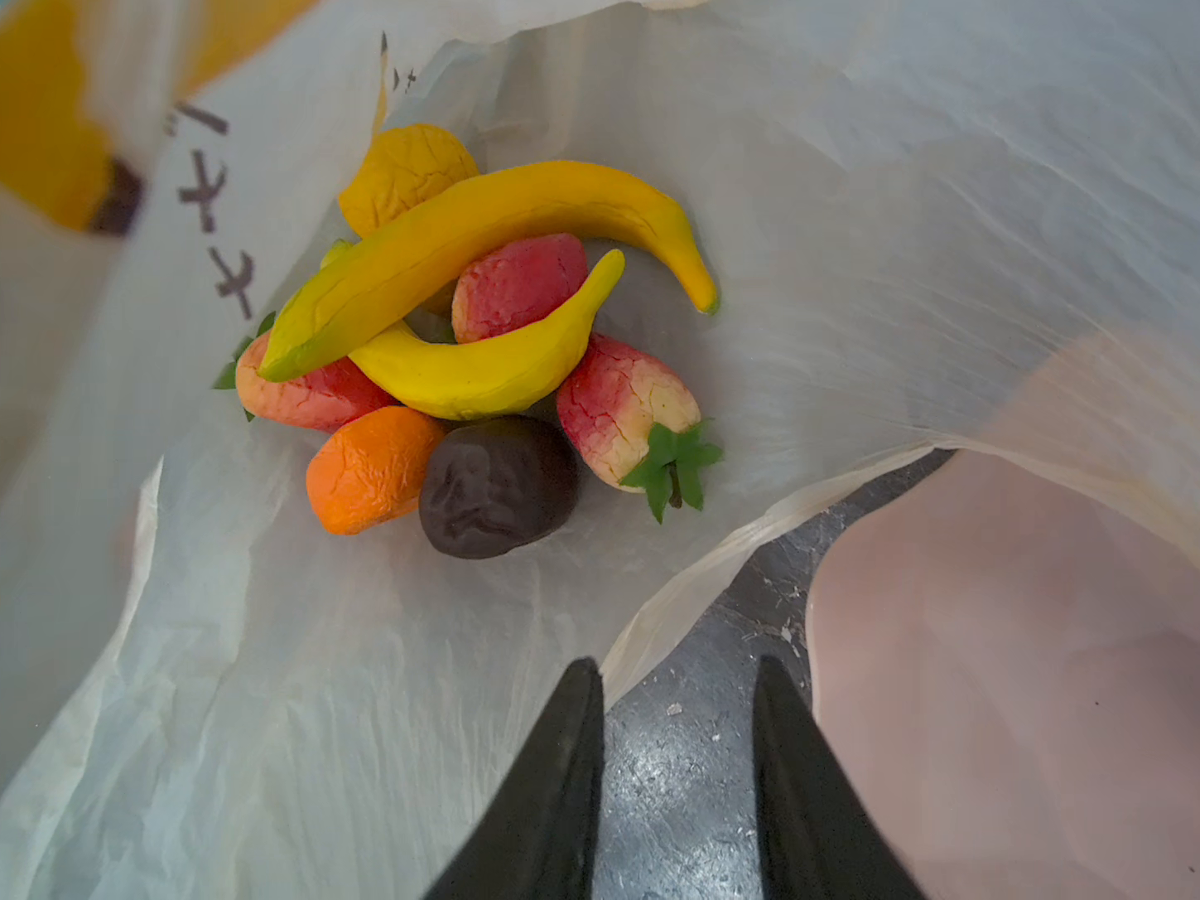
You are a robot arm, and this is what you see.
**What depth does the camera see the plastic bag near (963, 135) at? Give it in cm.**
24.5 cm

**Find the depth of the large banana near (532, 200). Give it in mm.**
251 mm

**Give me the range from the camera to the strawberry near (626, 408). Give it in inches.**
8.4 in

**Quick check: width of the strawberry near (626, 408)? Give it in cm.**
6.4 cm

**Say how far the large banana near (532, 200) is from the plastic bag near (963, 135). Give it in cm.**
19.3 cm

